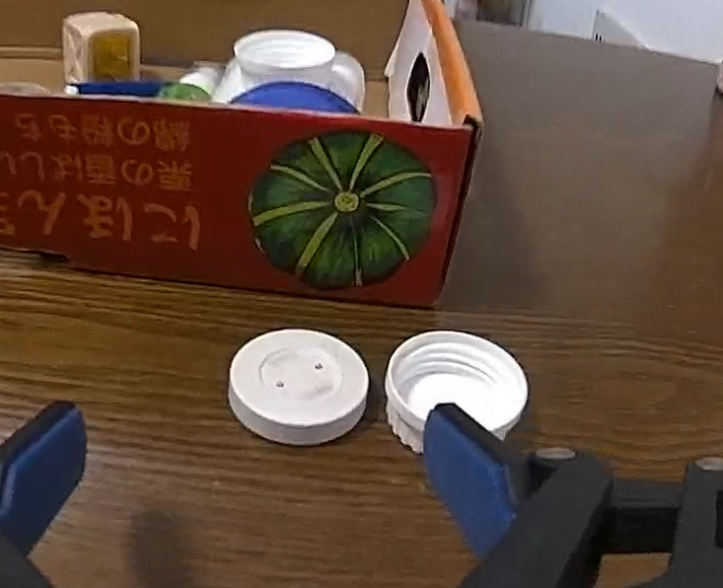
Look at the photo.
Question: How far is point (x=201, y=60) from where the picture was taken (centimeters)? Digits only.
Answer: 43.1

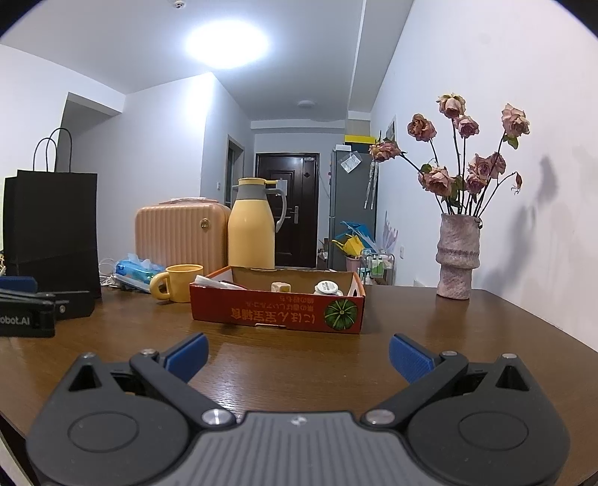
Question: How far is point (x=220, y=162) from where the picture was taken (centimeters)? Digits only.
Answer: 340.3

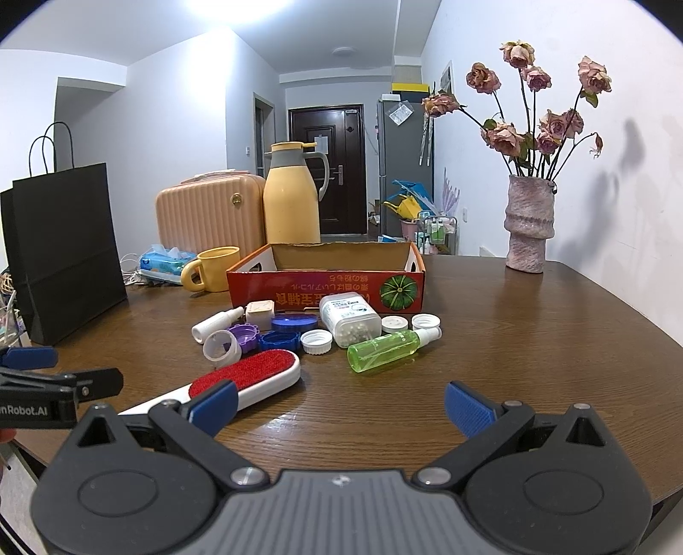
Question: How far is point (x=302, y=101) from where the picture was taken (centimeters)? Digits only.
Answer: 423.7

